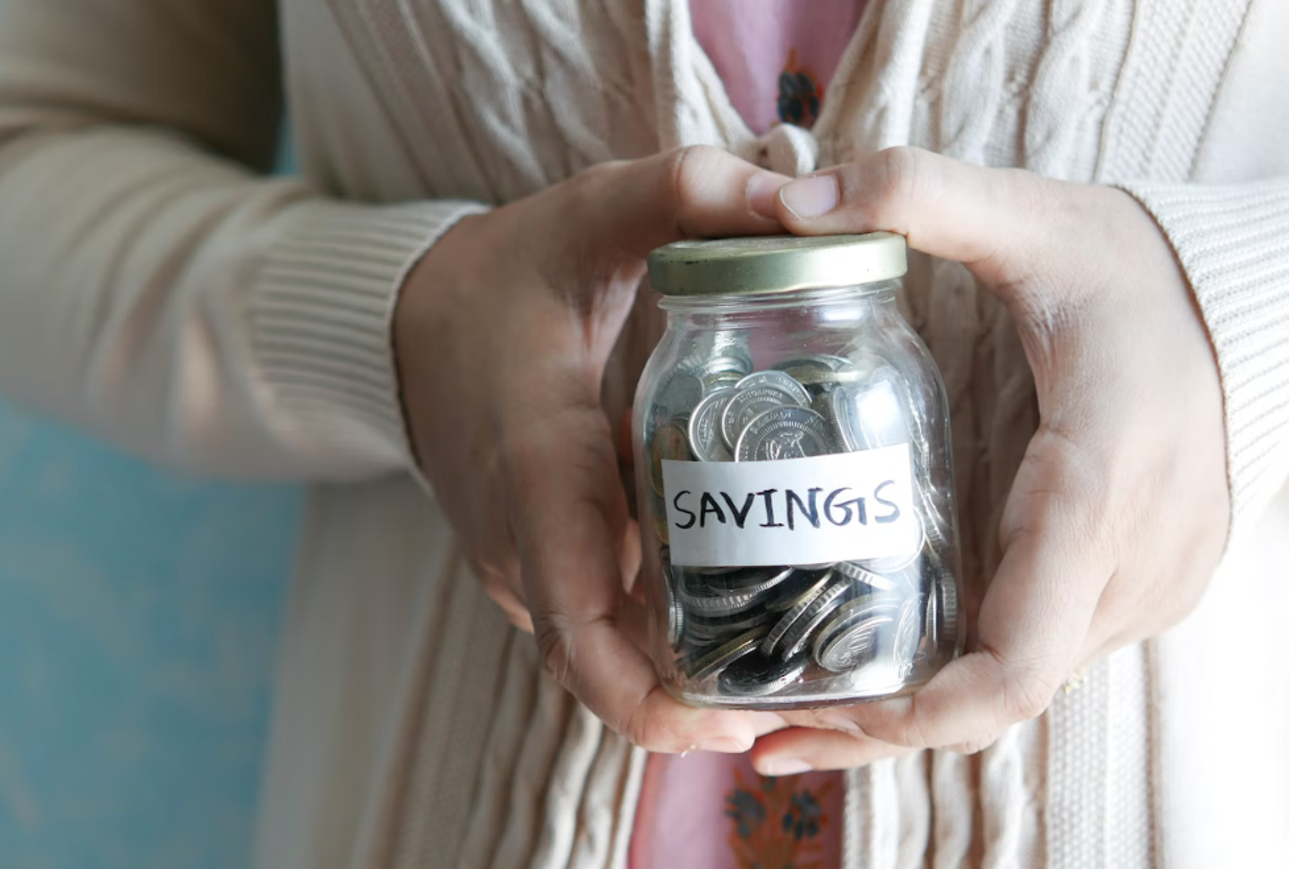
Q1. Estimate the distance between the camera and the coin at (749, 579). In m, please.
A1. Approximately 0.364m.

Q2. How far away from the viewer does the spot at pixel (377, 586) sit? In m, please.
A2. The depth is 0.551m.

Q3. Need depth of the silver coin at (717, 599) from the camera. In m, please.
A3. It's roughly 0.369m from the lens.

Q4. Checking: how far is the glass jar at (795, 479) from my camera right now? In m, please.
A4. Around 0.357m.

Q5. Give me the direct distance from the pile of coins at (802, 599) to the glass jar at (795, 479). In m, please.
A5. Looks like 0.029m.

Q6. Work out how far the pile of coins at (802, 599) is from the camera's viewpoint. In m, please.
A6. It's 0.363m away.

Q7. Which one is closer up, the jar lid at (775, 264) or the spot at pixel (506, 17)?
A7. Pretty sure it's the jar lid at (775, 264).

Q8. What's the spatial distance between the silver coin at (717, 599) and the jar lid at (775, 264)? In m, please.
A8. approx 0.079m

